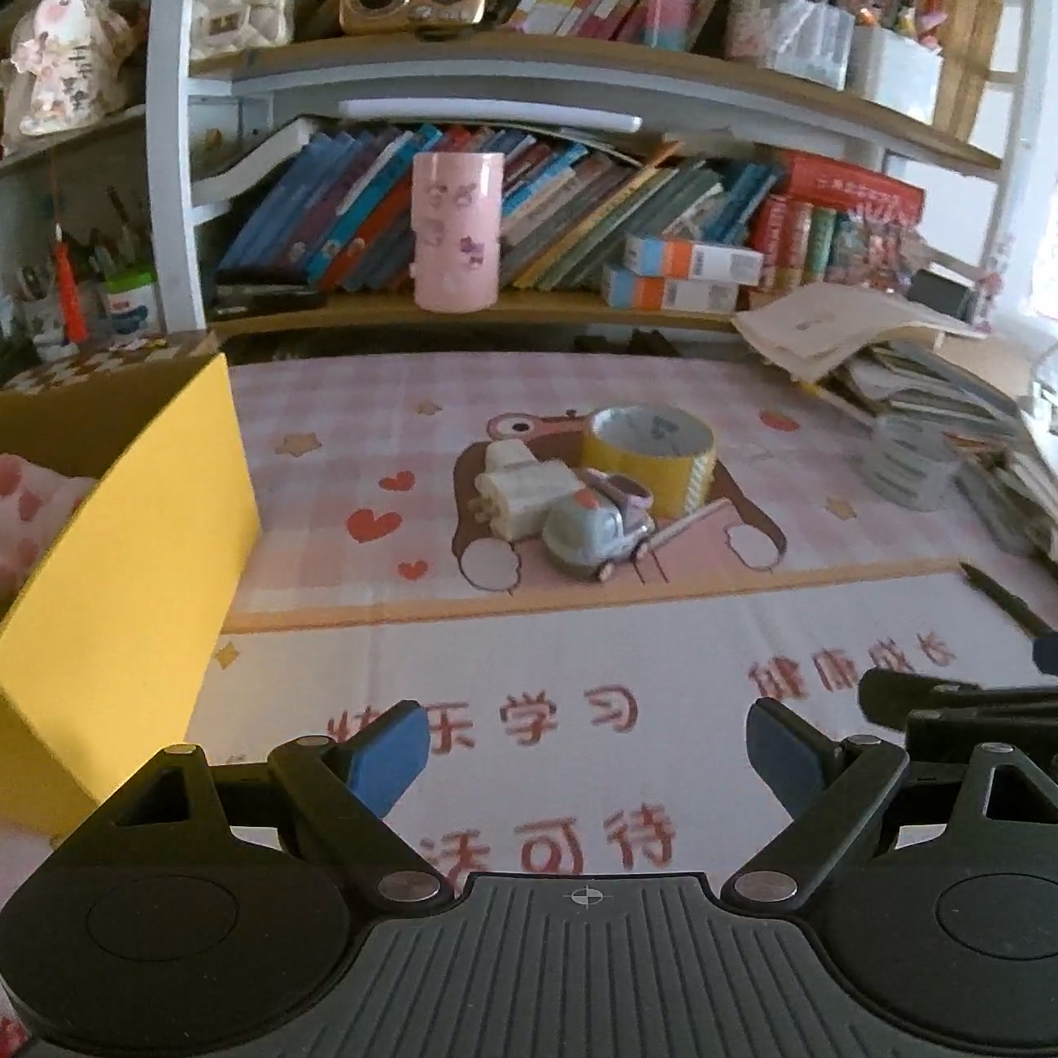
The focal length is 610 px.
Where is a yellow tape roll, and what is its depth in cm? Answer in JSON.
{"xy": [650, 458], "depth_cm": 36.3}
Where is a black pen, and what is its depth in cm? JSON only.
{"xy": [1003, 603], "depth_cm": 35.1}
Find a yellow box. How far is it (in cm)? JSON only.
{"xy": [111, 553], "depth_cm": 17.2}
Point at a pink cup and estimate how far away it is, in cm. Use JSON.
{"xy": [457, 232], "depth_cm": 50.7}
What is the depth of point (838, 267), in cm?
62.6
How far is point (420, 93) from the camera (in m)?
0.540
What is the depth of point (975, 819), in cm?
6.4
